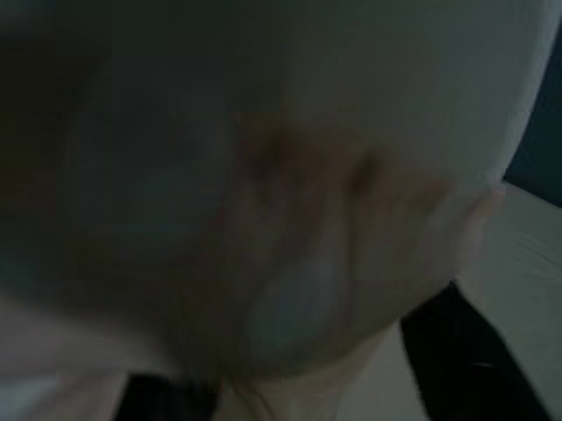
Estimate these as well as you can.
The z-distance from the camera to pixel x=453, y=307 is 7.4 centimeters.
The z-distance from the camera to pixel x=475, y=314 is 7.3 centimeters.
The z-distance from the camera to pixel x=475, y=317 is 7.2 centimeters.
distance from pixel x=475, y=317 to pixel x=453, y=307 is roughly 0.4 centimeters
